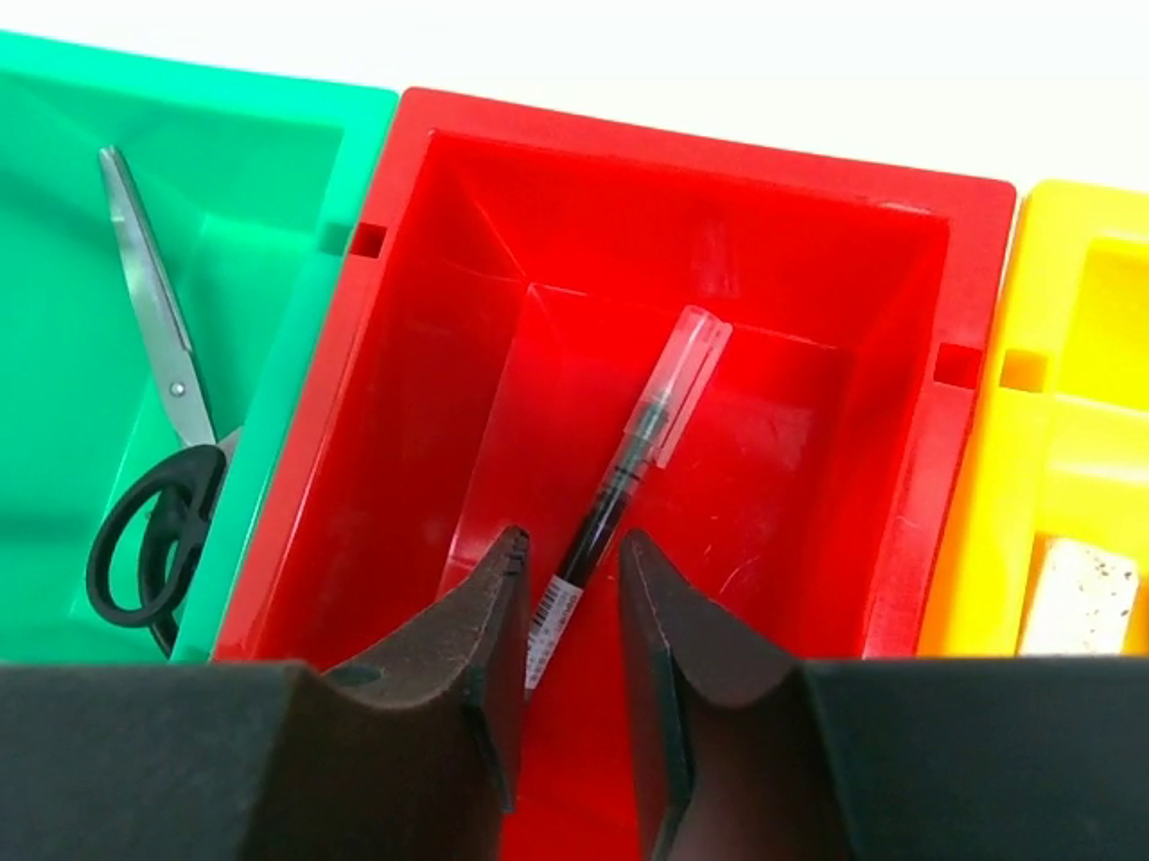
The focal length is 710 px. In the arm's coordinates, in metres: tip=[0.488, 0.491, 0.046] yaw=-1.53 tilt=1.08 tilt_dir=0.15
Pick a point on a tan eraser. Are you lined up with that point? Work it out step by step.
Tan eraser: at (1078, 592)
Going straight down, the gripper lands at: (608, 557)
Error right in the image ~ 0.112 m
Error up in the image ~ -0.011 m
Image right, in the arm's axes = (cos(yaw), sin(yaw)) = (cos(-1.53), sin(-1.53)) = (0.041, -0.999)
Image up, in the arm's axes = (-sin(yaw), cos(yaw)) = (0.999, 0.041)
Move = error right * image right + error up * image up = 0.112 * (0.041, -0.999) + (-0.011) * (0.999, 0.041) = (-0.006, -0.112) m
Goal = tip + move = (0.488, 0.491) + (-0.006, -0.112) = (0.482, 0.379) m
Distance to move = sqrt((-0.006)**2 + (-0.112)**2) = 0.112 m
Lined up (within 0.02 m)? 0.112 >= 0.02, so no
